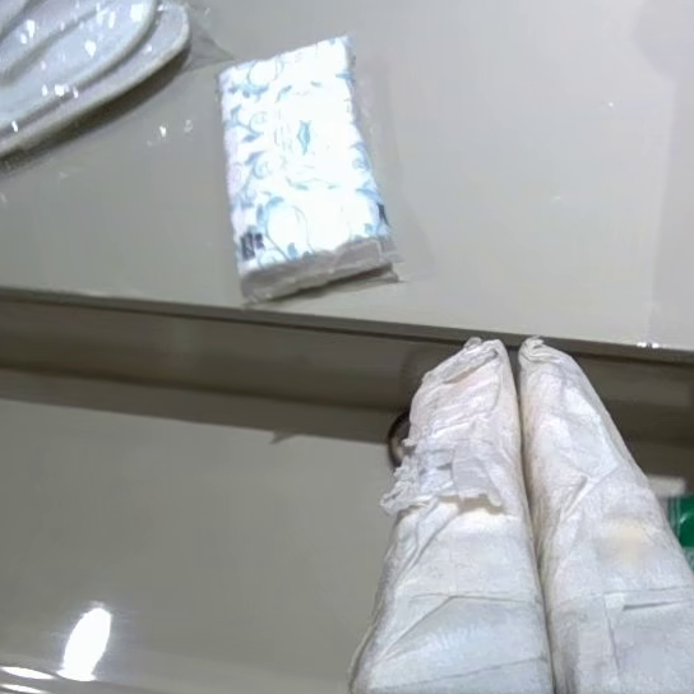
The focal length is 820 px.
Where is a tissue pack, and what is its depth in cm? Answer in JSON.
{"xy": [304, 167], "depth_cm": 53.7}
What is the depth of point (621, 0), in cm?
60.7
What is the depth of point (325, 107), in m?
0.56
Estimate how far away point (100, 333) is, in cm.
63.5
